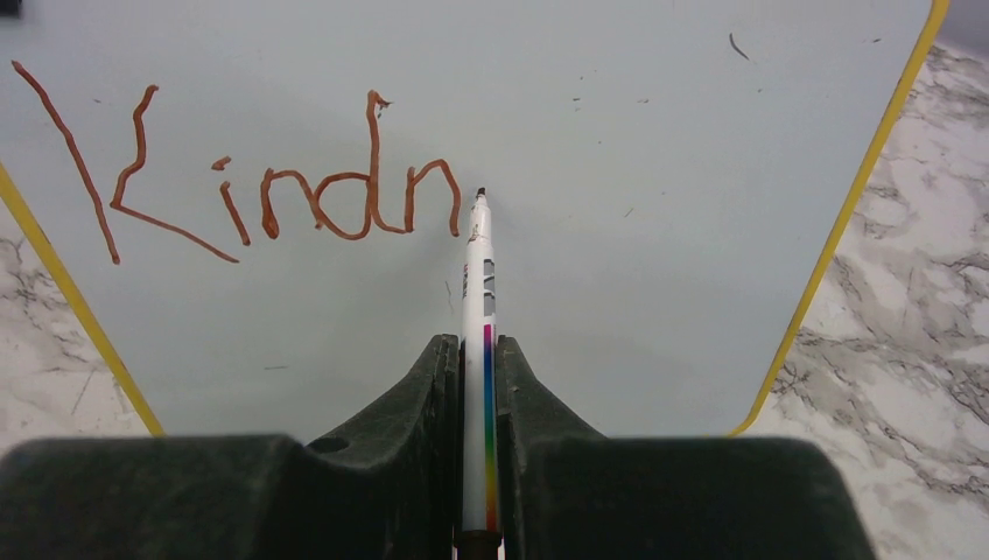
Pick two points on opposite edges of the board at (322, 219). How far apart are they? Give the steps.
Real span ≈ 35.1 cm
Opposite edges: (18, 219), (847, 219)
Span in pixels = 847 - 18 = 829 px
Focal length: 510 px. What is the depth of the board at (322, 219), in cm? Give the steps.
Distance = focal length * real span / span in pixels = 510 * 35.1 / 829 = 21.6 cm
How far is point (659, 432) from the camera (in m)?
0.319
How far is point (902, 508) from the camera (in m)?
0.363
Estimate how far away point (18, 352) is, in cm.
33.2
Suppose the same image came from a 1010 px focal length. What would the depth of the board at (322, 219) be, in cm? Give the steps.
Distance = focal length * real span / span in pixels = 1010 * 35.1 / 829 = 42.8 cm
